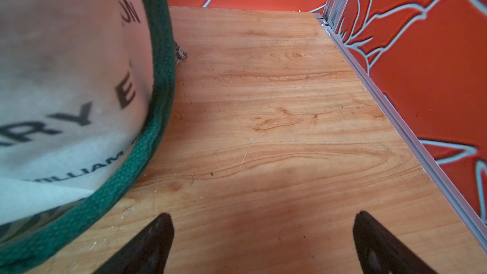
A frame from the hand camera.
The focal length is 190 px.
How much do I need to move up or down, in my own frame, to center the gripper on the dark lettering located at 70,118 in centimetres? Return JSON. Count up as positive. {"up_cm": 5.1}
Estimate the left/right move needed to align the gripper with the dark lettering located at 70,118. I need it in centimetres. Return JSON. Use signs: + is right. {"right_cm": -8.2}
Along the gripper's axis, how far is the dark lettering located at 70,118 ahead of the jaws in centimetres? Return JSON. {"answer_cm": 0.7}
